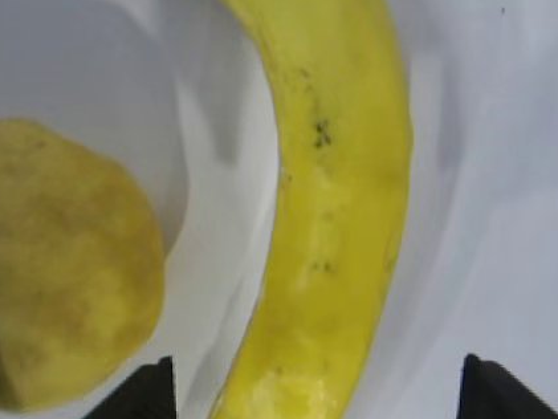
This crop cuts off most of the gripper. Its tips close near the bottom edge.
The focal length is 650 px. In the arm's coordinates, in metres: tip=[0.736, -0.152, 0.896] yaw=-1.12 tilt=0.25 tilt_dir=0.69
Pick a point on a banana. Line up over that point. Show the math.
Banana: pixel (309, 268)
Where the gripper would land: (321, 335)
Gap right in the picture ≈ -0.003 m
Gap up in the picture ≈ 0.017 m
Picture right, in the arm's axes = (cos(yaw), sin(yaw)) = (cos(-1.12), sin(-1.12)) = (0.436, -0.900)
Picture up, in the arm's axes = (-sin(yaw), cos(yaw)) = (0.900, 0.436)
Move = gap right * picture right + gap up * picture up = -0.003 * (0.436, -0.900) + 0.017 * (0.900, 0.436) = (0.014, 0.010) m
Target = tip + move = (0.736, -0.152) + (0.014, 0.010) = (0.750, -0.142) m
Distance to move = sqrt(0.014^2 + 0.010^2) = 0.017 m
Lined up to begin with (within 0.02 m)? 0.017 < 0.02, so yes
